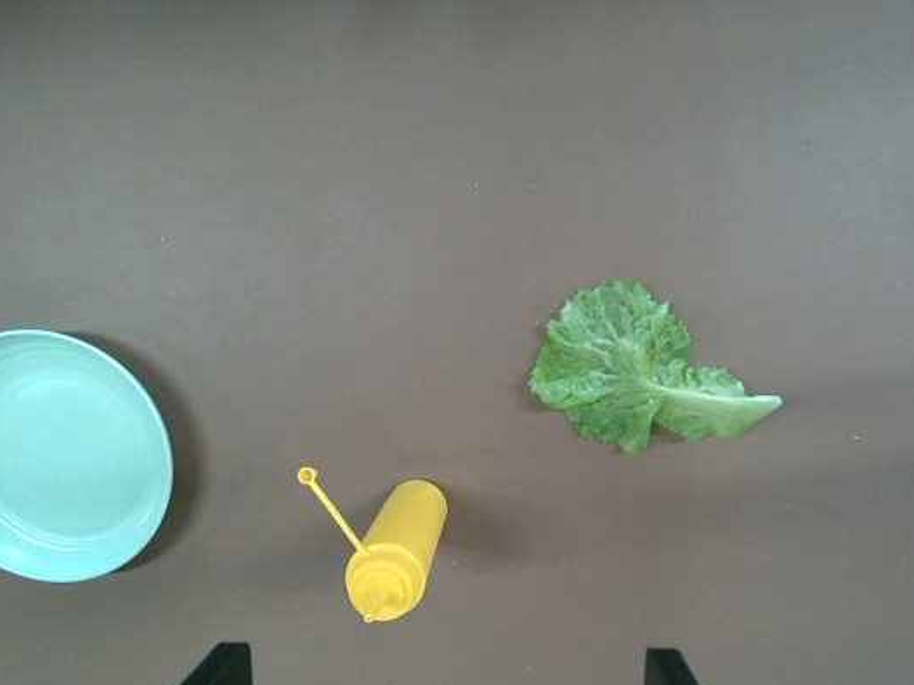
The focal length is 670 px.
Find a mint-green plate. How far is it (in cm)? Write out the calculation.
Pixel: (56, 469)
Opposite edges: (56, 333), (56, 581)
Apparent span = 581 - 333 = 248 px
True span ≈ 19.8 cm
Distance from the camera = focal length * true span / apparent span = 670 * 19.8 / 248 = 53.5 cm
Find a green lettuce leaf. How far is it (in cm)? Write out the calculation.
Pixel: (616, 368)
Opposite edges: (558, 314), (705, 436)
Apparent span = sqrt((705 - 558)^2 + (436 - 314)^2) = 191 px
True span ≈ 14.0 cm
Distance from the camera = focal length * true span / apparent span = 670 * 14.0 / 191 = 49.1 cm
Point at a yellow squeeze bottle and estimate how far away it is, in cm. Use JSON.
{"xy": [392, 562], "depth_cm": 38.5}
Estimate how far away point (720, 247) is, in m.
0.489
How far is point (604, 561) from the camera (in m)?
0.537
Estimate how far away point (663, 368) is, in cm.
49.6
